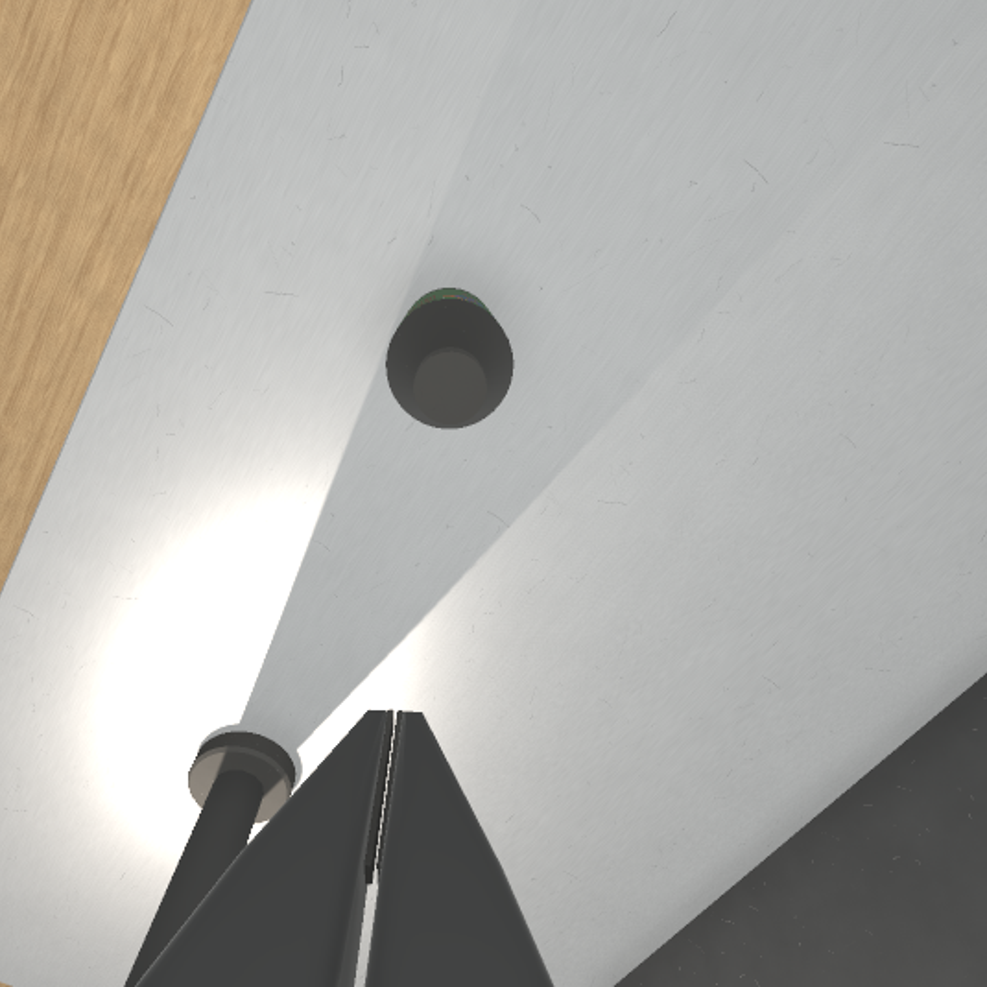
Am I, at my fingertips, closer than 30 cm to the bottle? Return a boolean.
True

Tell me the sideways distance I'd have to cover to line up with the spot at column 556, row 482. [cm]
8.2 cm to the right

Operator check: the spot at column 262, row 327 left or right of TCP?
Left

